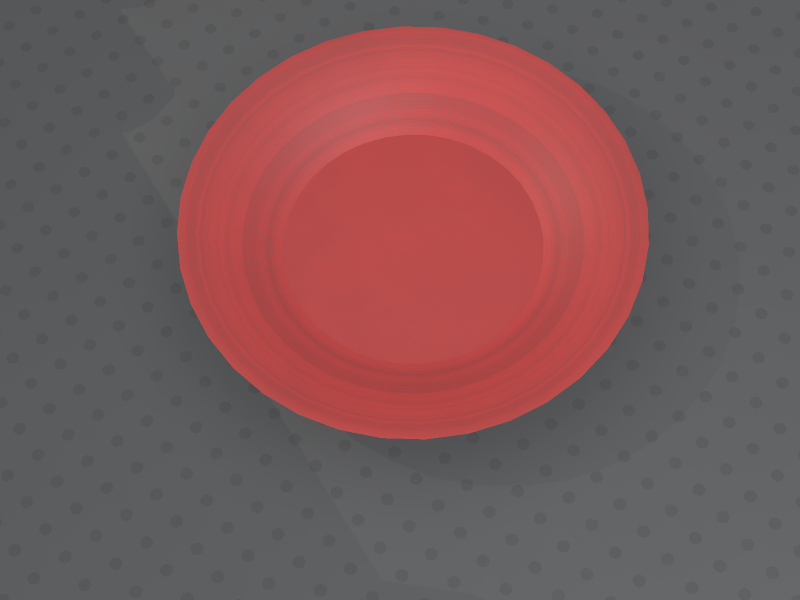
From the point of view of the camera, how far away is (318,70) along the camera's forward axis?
729 mm

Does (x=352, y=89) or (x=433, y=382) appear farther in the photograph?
(x=352, y=89)

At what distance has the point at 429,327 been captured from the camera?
2.278 feet

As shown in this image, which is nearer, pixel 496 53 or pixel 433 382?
pixel 433 382

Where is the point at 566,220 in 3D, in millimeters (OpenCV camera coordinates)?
(65, -31, 709)

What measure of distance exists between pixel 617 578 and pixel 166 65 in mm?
282

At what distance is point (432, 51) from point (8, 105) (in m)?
0.175

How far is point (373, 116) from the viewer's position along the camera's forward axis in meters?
0.733

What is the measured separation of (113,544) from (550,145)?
0.229 m

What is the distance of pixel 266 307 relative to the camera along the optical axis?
0.693 metres

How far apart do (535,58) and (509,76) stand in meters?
0.012

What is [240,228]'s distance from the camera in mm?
706

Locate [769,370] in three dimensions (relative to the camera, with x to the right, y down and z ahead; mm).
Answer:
(139, 27, 688)

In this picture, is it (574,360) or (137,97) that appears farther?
(137,97)

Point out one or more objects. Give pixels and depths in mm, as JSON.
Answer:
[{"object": "plate", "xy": [413, 232], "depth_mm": 713}]

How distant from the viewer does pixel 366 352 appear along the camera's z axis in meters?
0.690

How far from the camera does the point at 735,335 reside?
0.695 m

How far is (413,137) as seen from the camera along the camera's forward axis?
733 mm
